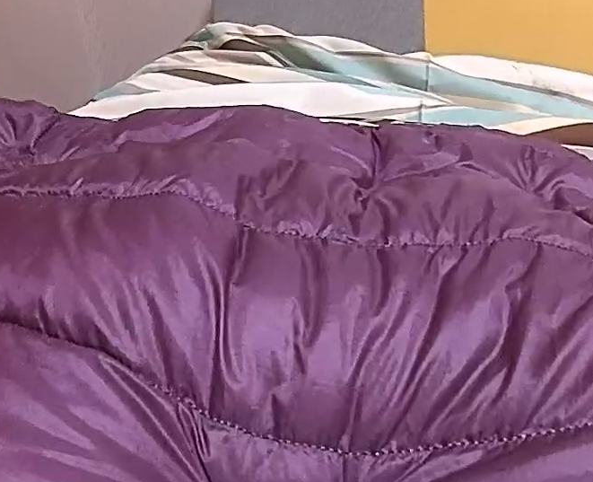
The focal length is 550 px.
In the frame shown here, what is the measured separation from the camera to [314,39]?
0.92m

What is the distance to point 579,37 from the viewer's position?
0.83 metres

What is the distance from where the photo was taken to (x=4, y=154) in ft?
0.80

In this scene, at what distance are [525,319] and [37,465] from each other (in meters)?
0.13

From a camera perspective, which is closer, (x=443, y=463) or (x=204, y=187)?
(x=443, y=463)

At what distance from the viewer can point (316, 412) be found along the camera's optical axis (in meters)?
0.13

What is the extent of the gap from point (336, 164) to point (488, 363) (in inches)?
4.42

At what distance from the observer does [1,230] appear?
165mm

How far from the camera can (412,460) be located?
0.382ft

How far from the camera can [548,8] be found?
0.83 meters

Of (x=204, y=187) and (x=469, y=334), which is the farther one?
(x=204, y=187)

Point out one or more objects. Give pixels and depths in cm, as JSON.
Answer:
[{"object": "purple quilted puffer jacket", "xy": [322, 337], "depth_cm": 13.8}]

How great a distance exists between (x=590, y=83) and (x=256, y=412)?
3.021 ft

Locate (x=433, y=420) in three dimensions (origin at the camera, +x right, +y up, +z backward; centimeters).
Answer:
(3.3, -4.1, -12.3)

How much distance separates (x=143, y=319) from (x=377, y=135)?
152mm

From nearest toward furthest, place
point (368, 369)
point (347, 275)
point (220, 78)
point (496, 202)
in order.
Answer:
point (368, 369) < point (347, 275) < point (496, 202) < point (220, 78)

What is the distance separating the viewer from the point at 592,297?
14.9cm

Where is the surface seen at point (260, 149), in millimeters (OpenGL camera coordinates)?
(-14, 37, -220)
